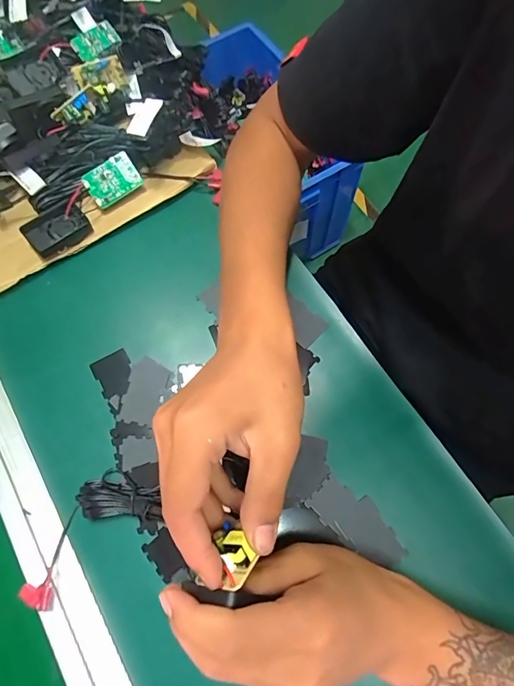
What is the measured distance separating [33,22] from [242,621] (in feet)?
1.911

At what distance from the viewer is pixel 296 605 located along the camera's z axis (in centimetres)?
22.4

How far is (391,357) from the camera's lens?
48.7 centimetres

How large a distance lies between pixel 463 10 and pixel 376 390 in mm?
267

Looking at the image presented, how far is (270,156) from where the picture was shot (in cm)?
37.1

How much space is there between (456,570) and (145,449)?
0.265m

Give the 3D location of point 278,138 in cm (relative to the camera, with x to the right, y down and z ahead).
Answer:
(1.8, -17.6, 36.8)

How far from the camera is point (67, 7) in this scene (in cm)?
47.1

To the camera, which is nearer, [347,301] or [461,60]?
[461,60]

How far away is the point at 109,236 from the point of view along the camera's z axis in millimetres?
437

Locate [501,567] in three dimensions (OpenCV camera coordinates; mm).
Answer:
(188, 173, 329)

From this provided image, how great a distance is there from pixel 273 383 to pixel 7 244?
350 millimetres

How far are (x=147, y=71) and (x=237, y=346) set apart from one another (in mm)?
349

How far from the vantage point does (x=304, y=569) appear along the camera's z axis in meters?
0.254

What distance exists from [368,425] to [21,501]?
30.1cm

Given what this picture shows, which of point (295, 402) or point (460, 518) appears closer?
point (295, 402)

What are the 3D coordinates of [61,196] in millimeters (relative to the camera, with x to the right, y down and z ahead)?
(-198, -149, 434)

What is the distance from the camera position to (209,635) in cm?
20.9

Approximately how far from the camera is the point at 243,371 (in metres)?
0.256

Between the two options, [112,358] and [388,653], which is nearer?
[388,653]

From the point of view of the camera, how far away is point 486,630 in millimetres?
264

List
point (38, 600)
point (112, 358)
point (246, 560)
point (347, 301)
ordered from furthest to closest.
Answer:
point (347, 301) → point (112, 358) → point (38, 600) → point (246, 560)

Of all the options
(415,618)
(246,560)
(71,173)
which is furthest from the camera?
(71,173)
